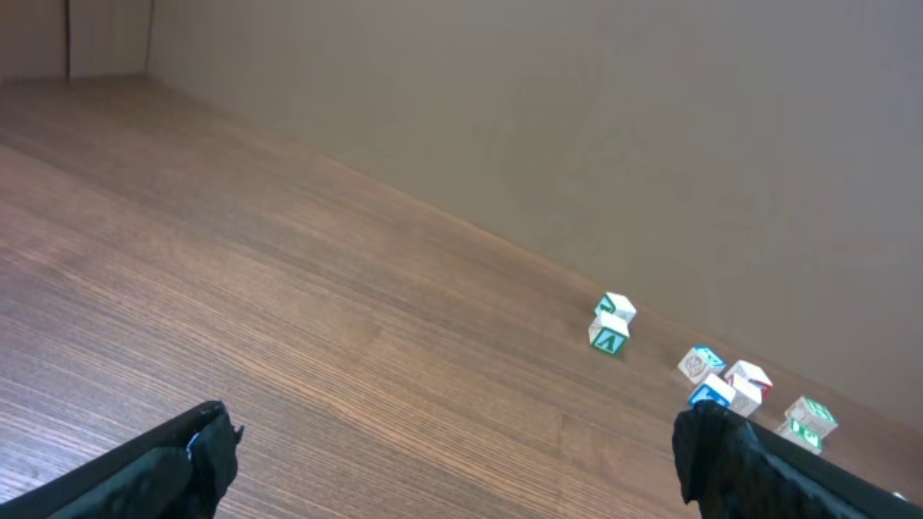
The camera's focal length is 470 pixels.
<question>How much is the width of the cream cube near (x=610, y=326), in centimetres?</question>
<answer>That'd be about 3.7 centimetres.</answer>
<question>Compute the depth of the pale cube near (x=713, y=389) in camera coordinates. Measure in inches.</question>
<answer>Looks like 18.0 inches.</answer>
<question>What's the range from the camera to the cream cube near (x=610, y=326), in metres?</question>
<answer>Maybe 0.485 metres.</answer>
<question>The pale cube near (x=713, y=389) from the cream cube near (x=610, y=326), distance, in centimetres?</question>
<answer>Best guess: 11.3 centimetres.</answer>
